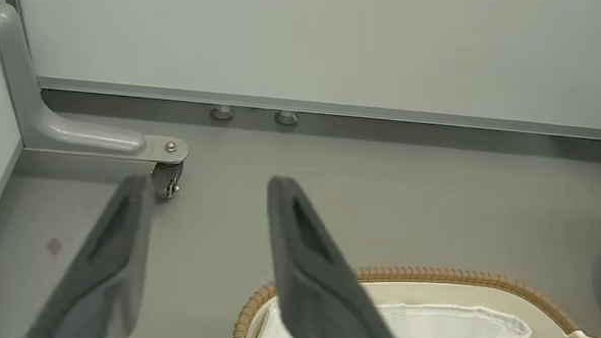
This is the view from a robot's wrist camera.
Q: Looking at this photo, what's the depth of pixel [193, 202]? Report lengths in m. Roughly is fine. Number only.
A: 0.66
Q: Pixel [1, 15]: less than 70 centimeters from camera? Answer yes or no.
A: Yes
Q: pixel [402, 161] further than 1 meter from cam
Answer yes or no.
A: No
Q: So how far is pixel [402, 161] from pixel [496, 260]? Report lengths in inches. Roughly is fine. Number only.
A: 8
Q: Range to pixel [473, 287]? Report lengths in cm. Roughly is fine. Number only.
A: 48
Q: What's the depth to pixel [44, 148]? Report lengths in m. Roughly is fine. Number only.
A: 0.57
